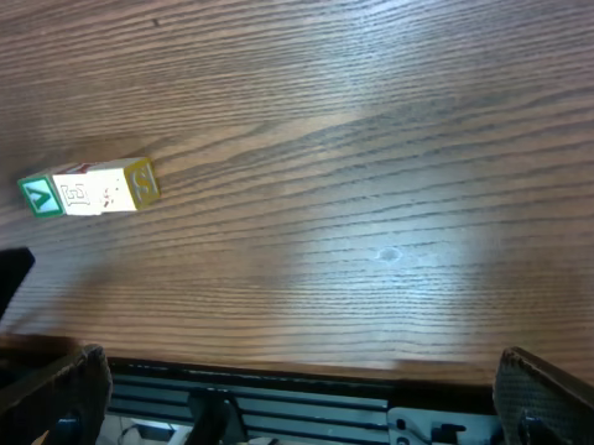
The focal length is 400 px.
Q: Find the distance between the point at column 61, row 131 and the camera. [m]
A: 0.295
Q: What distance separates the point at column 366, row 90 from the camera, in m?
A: 0.222
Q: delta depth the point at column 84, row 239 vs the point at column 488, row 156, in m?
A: 0.117
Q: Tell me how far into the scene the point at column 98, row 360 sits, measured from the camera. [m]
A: 0.091
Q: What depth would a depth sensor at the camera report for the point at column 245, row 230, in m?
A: 0.286
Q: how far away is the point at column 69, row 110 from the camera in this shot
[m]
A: 0.285
